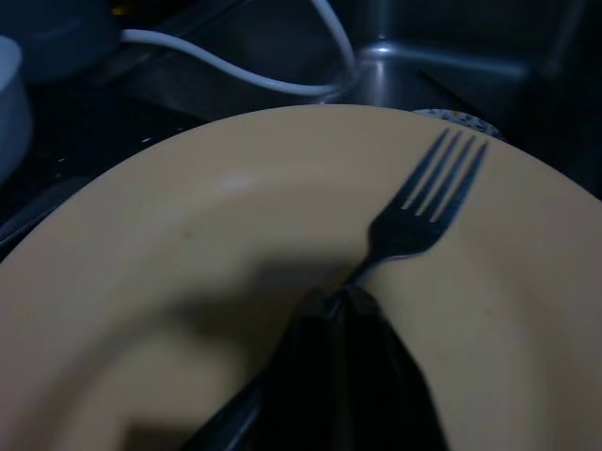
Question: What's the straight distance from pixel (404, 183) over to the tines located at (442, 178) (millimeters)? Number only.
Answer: 15

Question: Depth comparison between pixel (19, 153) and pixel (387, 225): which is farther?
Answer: pixel (19, 153)

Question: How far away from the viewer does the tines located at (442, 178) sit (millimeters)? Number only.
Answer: 142

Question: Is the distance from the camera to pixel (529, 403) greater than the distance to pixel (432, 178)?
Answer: No.

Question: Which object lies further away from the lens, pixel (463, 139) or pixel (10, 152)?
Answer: pixel (10, 152)

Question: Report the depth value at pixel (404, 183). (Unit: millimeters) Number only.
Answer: 141

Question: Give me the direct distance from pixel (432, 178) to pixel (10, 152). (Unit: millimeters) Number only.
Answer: 205

